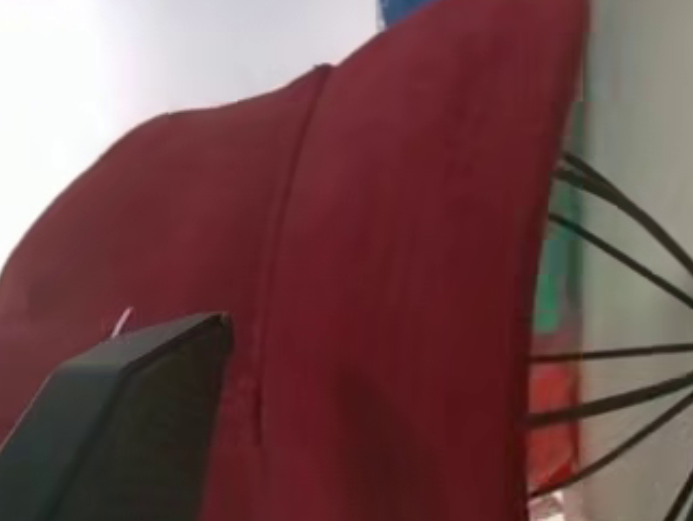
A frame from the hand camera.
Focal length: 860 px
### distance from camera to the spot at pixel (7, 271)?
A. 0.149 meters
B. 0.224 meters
B. 0.224 meters

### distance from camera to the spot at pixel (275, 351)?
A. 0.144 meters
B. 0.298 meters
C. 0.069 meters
A. 0.144 meters

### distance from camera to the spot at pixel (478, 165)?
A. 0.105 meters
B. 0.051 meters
A. 0.105 meters

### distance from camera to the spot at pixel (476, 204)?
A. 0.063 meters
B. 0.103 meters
B. 0.103 meters

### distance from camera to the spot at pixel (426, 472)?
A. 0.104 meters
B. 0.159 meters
A. 0.104 meters

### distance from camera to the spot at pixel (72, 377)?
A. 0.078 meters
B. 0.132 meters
A. 0.078 meters

